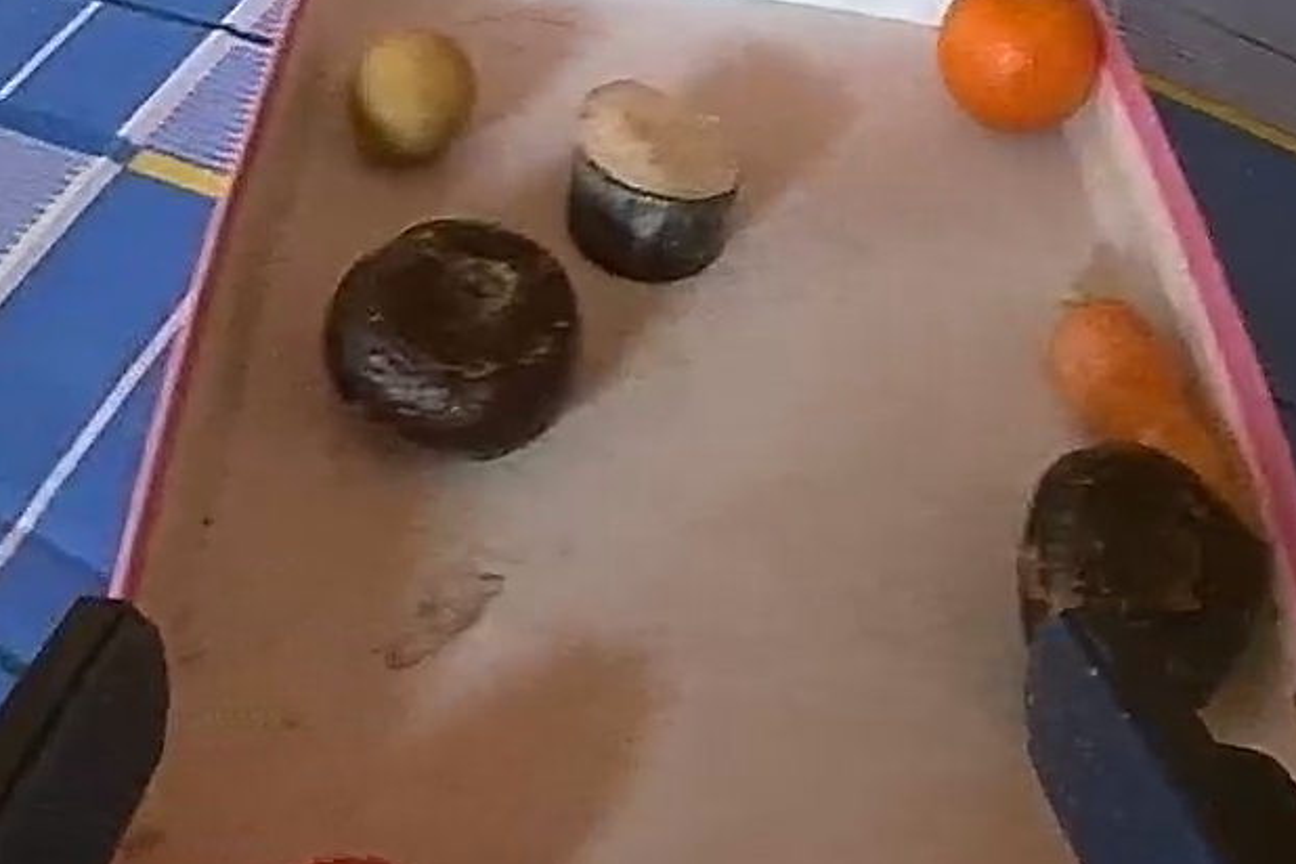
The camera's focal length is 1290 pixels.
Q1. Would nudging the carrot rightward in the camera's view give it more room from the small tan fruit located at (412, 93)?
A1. Yes.

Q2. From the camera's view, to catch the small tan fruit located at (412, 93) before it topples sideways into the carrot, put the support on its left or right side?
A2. Right.

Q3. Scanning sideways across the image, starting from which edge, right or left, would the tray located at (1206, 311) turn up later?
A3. Left.

